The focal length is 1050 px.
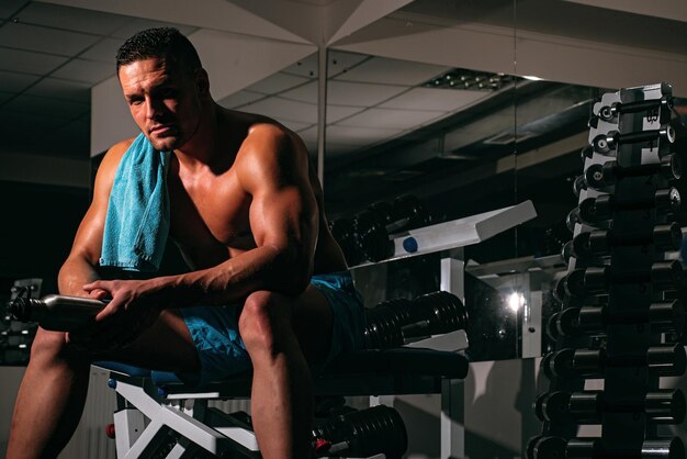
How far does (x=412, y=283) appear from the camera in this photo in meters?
4.14

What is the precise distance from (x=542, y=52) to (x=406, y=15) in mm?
816

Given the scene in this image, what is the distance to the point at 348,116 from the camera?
4.67 meters

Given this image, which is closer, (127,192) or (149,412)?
(127,192)

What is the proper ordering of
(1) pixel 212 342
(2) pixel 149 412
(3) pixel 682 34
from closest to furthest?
1. (1) pixel 212 342
2. (2) pixel 149 412
3. (3) pixel 682 34

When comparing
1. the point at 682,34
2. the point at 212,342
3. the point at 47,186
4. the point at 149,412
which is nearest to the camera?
the point at 212,342

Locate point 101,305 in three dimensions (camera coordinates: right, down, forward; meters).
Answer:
(-0.41, 0.13, 1.79)

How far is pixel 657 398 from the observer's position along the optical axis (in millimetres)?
2717

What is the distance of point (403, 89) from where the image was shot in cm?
437

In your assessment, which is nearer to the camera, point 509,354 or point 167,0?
point 509,354

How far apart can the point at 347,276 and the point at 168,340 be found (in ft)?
1.51

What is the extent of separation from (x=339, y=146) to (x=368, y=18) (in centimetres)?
58

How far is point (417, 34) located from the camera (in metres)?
4.28

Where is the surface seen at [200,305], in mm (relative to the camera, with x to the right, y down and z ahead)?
(-271, 144, 1991)

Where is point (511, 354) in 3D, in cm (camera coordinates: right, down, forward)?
(57, 42, 358)

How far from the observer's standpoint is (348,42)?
466 cm

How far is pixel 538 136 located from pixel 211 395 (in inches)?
69.4

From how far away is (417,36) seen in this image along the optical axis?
4.29 metres

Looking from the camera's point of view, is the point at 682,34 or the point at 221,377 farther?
the point at 682,34

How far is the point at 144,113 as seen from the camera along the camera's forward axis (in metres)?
2.13

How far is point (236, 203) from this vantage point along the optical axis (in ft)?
7.32

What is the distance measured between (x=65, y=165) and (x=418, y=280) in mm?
1585

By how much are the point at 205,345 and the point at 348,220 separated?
6.12 ft
